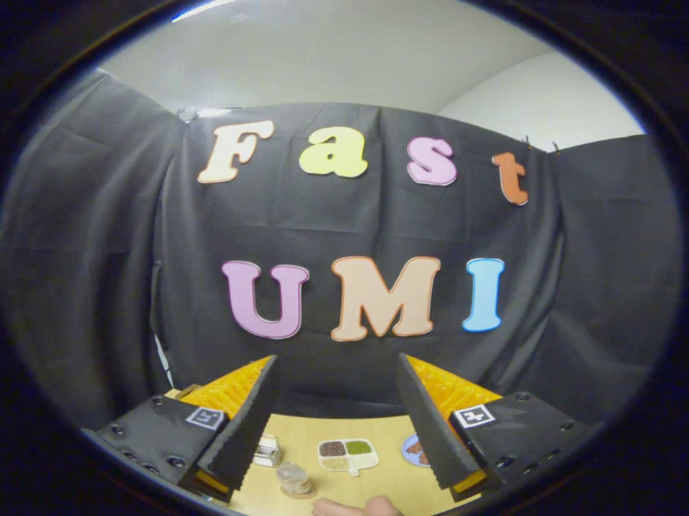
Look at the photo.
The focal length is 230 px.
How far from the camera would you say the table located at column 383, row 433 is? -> The depth is 20.0 inches.
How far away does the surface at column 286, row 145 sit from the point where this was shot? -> The depth is 30.2 inches.
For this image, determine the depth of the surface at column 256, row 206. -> Maybe 29.9 inches.
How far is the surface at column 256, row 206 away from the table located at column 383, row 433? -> My estimate is 37.4 inches.
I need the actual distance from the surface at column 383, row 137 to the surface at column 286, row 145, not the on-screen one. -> Just about 14.3 inches.
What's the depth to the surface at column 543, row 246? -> Looks like 27.0 inches.
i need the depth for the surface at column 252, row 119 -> 30.6 inches or so.
